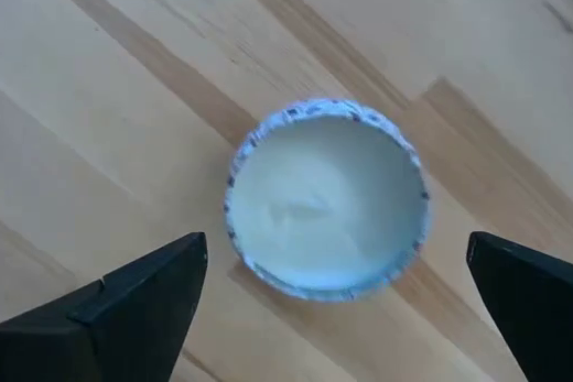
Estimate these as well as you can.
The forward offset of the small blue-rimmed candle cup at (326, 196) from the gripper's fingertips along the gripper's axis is 0.8 cm.
